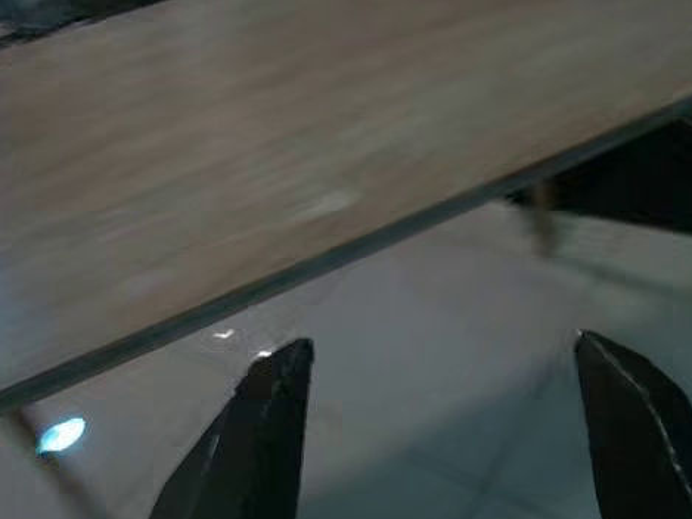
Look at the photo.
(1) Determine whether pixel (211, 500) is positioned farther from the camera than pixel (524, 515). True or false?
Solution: False
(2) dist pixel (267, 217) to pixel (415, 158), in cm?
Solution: Around 8.6 centimetres
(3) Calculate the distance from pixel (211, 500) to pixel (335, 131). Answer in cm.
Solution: Around 33.4 centimetres
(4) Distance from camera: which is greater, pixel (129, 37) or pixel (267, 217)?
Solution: Pixel (129, 37)
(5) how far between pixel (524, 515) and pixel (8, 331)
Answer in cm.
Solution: Around 77.0 centimetres
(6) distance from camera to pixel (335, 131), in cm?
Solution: Around 38.8 centimetres
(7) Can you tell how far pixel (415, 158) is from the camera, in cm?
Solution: Around 33.4 centimetres
